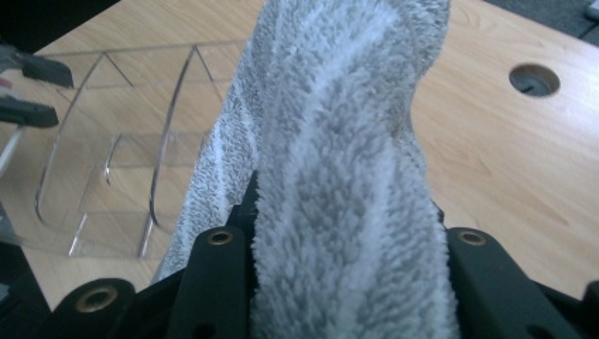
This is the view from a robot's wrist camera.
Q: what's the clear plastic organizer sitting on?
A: the wooden table
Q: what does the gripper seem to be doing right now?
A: holding up a fluffy grey cloth
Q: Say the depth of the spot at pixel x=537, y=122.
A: About 315 millimeters.
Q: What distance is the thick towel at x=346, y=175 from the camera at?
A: 66 millimeters, roughly.
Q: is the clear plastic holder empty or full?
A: The clear plastic holder looks empty.
